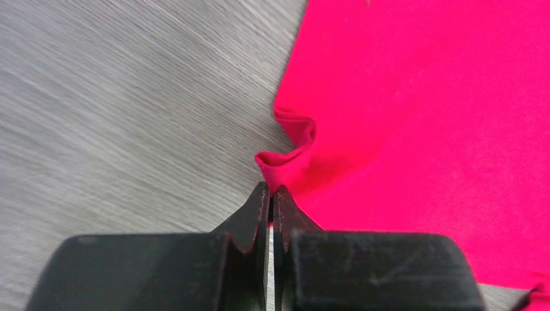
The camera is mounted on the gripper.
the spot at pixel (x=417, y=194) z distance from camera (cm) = 23.2
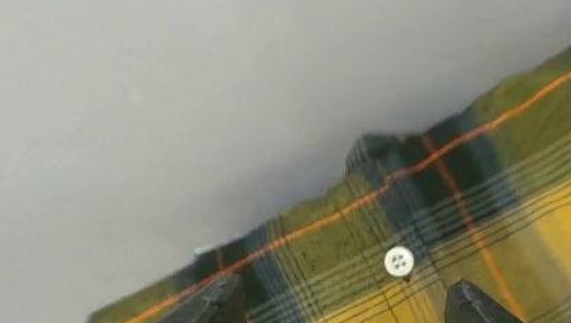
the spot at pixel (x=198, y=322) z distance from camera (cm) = 11.1
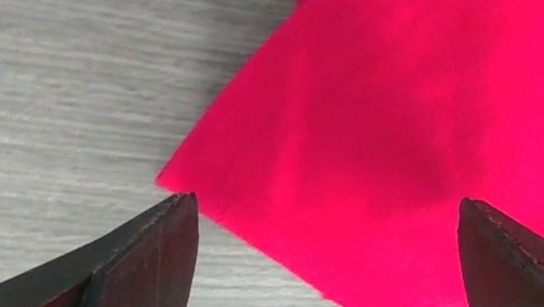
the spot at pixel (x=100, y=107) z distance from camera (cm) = 16.5
